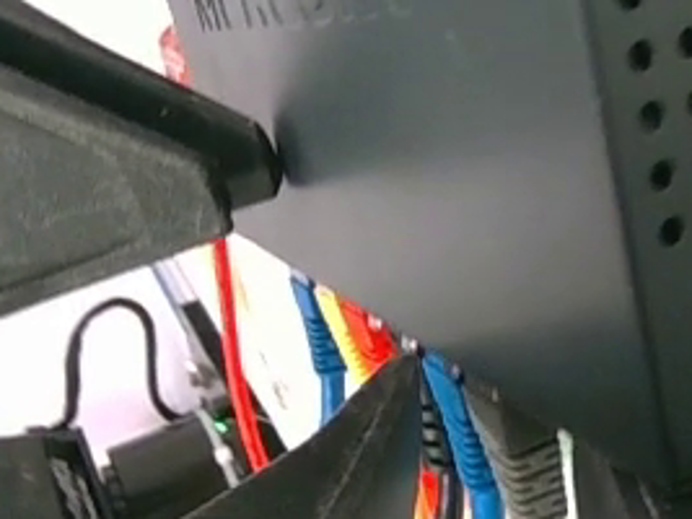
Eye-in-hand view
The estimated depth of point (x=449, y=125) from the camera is 10.7 centimetres.
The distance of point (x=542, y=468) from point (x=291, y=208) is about 6.2 centimetres.
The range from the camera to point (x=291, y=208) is 17.8 centimetres.
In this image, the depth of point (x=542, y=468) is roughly 14.8 centimetres.
